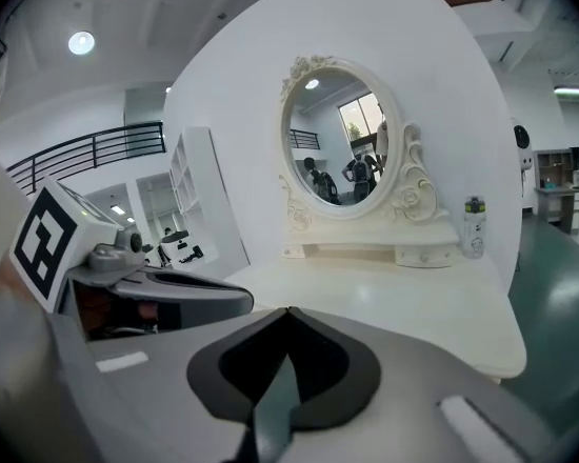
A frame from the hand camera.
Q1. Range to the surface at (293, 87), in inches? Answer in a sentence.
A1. The distance between the lens and the surface at (293, 87) is 21 inches.

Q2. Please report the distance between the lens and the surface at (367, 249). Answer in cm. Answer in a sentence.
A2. The estimated depth of the surface at (367, 249) from the camera is 59 centimeters.

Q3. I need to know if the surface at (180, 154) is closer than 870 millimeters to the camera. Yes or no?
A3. No.

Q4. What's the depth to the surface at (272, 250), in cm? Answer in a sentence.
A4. The distance between the lens and the surface at (272, 250) is 108 centimeters.

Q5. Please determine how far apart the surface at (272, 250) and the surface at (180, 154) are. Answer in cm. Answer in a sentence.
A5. Measured point to point, the surface at (272, 250) and the surface at (180, 154) are 123 centimeters apart.

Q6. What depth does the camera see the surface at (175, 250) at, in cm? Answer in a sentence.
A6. From where the picture was taken, the surface at (175, 250) is about 213 centimeters away.

